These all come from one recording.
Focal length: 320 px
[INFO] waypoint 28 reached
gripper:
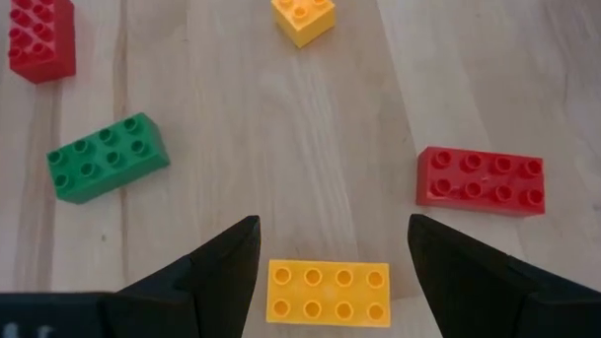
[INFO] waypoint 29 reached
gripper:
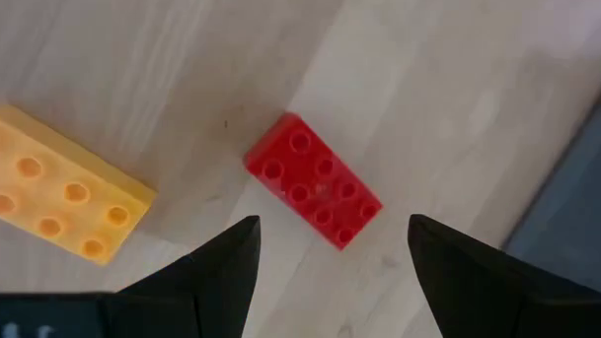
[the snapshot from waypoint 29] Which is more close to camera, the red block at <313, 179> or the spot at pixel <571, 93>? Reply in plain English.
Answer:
In the depth comparison of the red block at <313, 179> and the spot at pixel <571, 93>, the closer one is the red block at <313, 179>.
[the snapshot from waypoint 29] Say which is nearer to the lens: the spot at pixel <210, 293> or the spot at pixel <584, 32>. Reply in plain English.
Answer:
When the spot at pixel <210, 293> and the spot at pixel <584, 32> are compared by distance to the camera, the closer is the spot at pixel <210, 293>.
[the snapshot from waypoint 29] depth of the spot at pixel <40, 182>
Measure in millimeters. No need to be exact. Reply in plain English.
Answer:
The depth of the spot at pixel <40, 182> is 110 millimeters.
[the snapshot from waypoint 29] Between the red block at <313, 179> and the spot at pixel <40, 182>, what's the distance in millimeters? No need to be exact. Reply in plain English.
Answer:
Measured point to point, the red block at <313, 179> and the spot at pixel <40, 182> are 101 millimeters apart.
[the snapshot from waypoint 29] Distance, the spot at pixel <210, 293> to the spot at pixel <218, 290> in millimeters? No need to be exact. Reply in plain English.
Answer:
Measured in 3D, the distance from the spot at pixel <210, 293> to the spot at pixel <218, 290> is 4 millimeters.
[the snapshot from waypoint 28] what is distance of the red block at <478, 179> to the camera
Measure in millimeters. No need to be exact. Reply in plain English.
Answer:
Looking through the camera, the red block at <478, 179> is about 175 millimeters away.
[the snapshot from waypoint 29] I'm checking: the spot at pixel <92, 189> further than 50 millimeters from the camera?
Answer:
Yes.
